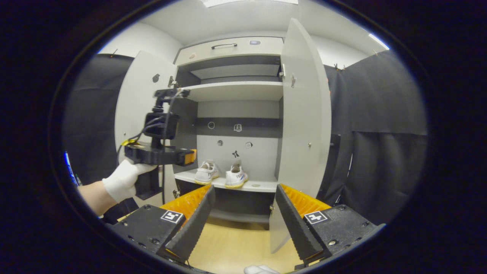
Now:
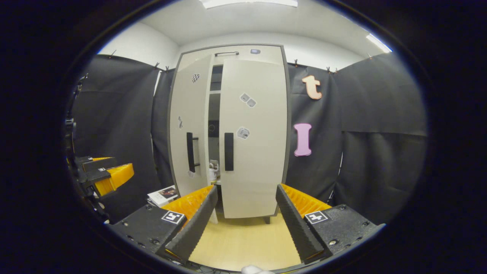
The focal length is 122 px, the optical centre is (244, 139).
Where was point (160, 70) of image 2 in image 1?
hidden
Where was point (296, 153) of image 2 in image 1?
hidden
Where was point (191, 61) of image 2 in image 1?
[188, 55]
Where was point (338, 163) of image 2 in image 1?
[347, 165]
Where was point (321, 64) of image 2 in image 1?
[328, 61]
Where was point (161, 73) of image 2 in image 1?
hidden
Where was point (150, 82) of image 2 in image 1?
hidden
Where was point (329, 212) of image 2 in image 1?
on the gripper
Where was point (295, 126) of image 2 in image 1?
hidden
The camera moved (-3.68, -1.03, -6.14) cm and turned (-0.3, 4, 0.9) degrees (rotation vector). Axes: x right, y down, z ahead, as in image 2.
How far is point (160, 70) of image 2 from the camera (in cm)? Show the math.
In image 1: hidden, so can't triangulate
Estimated depth ≈ 89.4 cm
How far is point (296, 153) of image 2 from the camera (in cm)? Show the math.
In image 1: hidden, so can't triangulate
Estimated depth ≈ 99.1 cm
